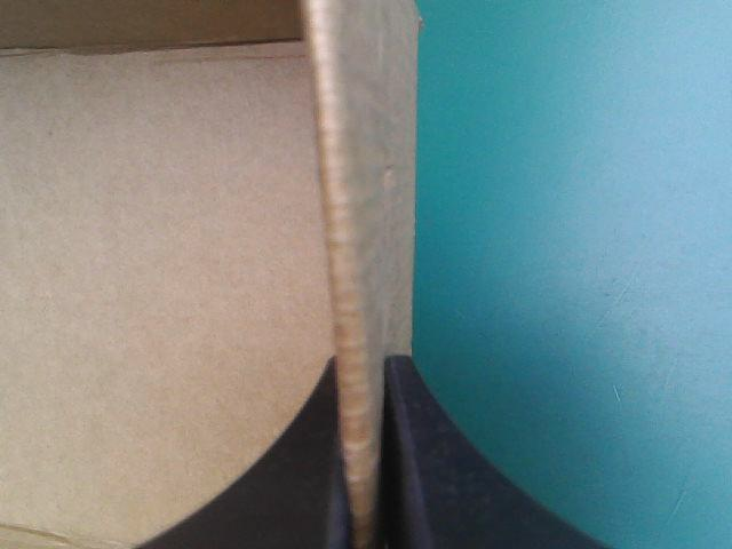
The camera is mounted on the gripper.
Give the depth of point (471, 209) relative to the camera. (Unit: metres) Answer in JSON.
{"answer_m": 0.396}
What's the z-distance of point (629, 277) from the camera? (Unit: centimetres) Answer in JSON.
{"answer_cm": 33.8}
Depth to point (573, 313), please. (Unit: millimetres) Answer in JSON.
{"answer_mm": 345}
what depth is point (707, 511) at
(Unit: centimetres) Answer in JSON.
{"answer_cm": 28.6}
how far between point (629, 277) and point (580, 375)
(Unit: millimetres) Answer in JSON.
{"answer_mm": 66}
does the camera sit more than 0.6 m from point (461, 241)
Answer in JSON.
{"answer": false}
